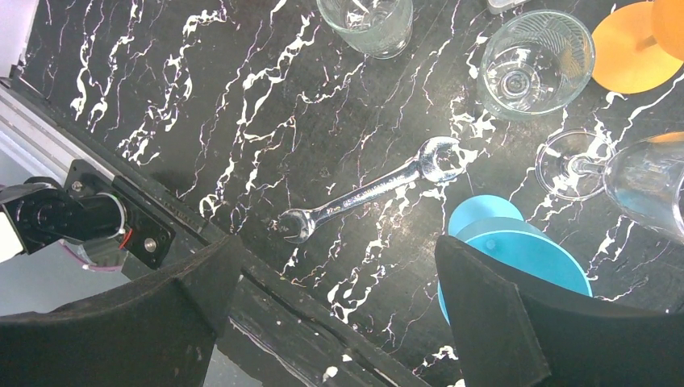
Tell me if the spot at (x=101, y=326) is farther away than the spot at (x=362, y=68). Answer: no
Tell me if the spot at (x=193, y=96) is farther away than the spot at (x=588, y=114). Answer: yes
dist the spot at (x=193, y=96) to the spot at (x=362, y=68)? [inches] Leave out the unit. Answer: 9
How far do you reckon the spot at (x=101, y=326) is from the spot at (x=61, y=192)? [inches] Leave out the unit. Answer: 17
